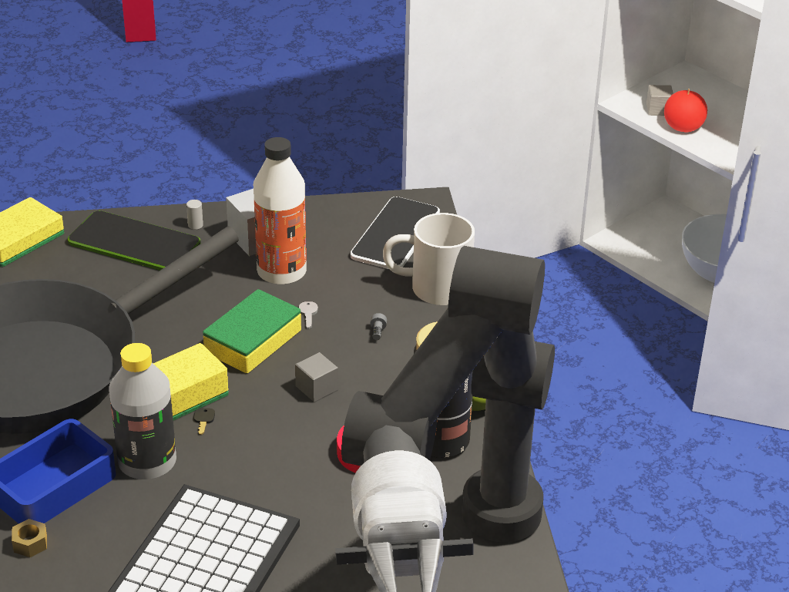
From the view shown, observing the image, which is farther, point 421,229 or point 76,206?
point 76,206

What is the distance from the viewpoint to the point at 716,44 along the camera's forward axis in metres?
2.967

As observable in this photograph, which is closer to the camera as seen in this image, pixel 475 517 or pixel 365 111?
pixel 475 517

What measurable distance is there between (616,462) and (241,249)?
0.911 m

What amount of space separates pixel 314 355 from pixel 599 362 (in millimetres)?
1150

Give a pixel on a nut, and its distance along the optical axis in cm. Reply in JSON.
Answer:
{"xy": [28, 531], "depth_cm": 158.9}

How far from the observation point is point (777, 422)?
8.820ft

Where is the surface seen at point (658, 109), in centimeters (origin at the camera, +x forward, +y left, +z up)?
(287.0, -47.5, 33.6)

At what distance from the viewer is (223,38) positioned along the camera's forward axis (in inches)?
147.31

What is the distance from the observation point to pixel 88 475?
64.09 inches

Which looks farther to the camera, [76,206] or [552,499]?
[76,206]

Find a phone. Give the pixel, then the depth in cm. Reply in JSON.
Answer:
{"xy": [132, 240], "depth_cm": 198.3}

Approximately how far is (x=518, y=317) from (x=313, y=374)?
509 millimetres

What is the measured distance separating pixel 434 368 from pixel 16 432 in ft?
1.969

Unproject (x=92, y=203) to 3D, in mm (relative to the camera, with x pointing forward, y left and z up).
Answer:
(3194, 604, 186)

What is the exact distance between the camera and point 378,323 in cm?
185.0

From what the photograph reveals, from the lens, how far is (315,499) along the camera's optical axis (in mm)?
1642

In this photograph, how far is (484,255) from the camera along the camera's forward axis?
129.3cm

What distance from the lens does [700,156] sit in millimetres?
2773
